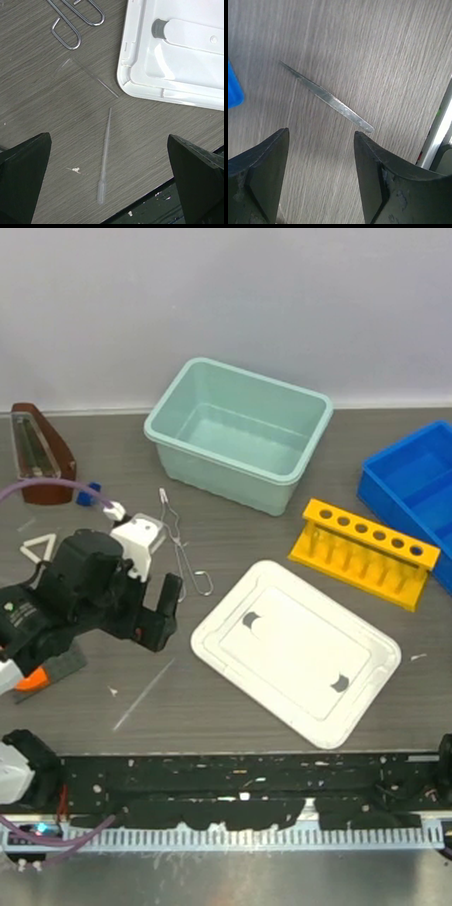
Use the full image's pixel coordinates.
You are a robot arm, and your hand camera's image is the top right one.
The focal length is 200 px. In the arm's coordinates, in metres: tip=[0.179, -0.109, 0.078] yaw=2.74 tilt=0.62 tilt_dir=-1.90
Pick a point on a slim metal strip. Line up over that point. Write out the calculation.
Slim metal strip: pixel (327, 97)
Where the gripper would land: (324, 111)
Error right in the image ≈ 0.002 m
Error up in the image ≈ 0.015 m
Image right, in the arm's axes = (cos(yaw), sin(yaw)) = (cos(2.74), sin(2.74)) = (-0.920, 0.391)
Image up, in the arm's axes = (-sin(yaw), cos(yaw)) = (-0.391, -0.920)
Move = error right × image right + error up × image up = 0.002 × (-0.920, 0.391) + 0.015 × (-0.391, -0.920) = (-0.008, -0.013) m
Target = tip + move = (0.179, -0.109) + (-0.008, -0.013) = (0.171, -0.122) m
Distance to move = √((-0.008)² + (-0.013)²) = 0.015 m
Lined up already (within 0.02 m)? 0.015 < 0.02, so yes
